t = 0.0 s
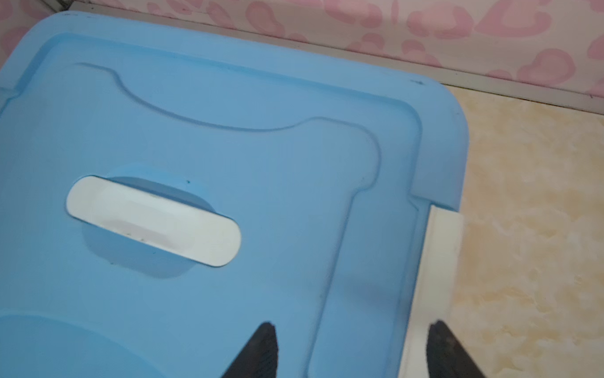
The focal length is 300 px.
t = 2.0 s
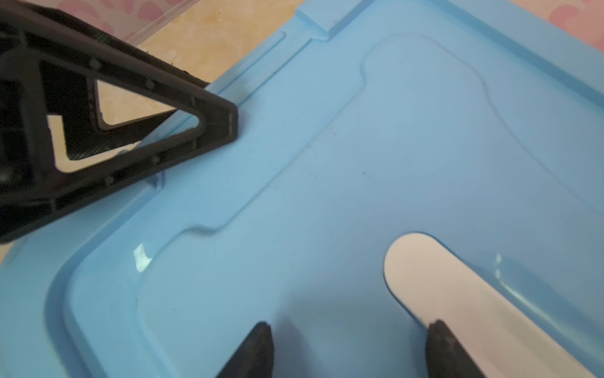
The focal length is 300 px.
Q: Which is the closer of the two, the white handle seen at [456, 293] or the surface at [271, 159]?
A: The white handle seen at [456, 293].
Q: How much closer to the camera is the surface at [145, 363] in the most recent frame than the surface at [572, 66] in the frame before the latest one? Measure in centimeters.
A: 18 cm.
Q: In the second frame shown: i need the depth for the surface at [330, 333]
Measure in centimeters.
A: 10 cm.
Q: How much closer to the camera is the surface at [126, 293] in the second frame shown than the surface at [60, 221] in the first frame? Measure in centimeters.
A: 8 cm.
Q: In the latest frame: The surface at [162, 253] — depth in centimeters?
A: 12 cm.
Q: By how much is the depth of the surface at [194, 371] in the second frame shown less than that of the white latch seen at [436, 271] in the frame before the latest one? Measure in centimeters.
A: 3 cm.
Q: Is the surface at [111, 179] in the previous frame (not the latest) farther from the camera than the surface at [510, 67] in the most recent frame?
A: Yes.
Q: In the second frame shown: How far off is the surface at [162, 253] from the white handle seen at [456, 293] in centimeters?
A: 11 cm.
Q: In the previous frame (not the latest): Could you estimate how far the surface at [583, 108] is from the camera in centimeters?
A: 30 cm.
